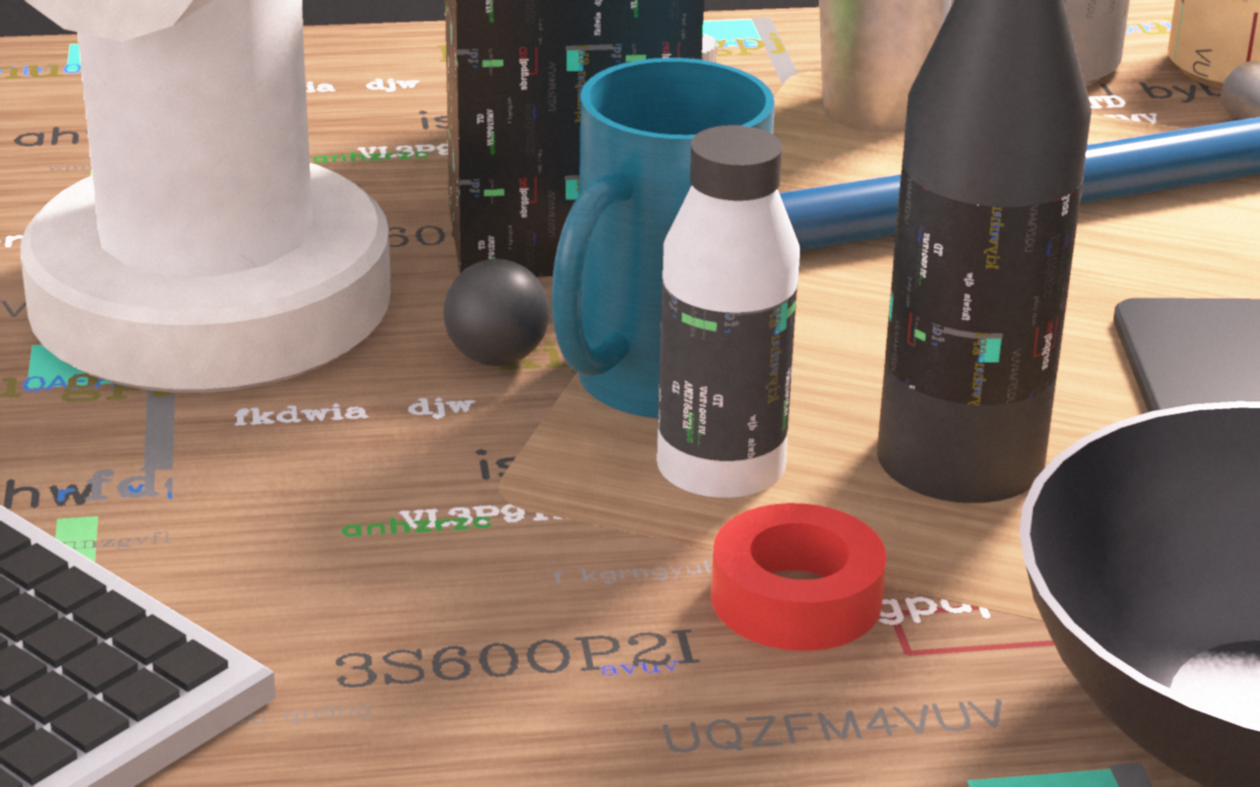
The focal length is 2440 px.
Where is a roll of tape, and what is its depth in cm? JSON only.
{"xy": [795, 601], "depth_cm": 76.2}
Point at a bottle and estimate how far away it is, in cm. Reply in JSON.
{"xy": [727, 320], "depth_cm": 80.9}
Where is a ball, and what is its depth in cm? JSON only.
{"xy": [496, 312], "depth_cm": 89.3}
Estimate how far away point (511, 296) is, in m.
0.895
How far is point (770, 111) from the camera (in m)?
0.850
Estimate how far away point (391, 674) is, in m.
0.758
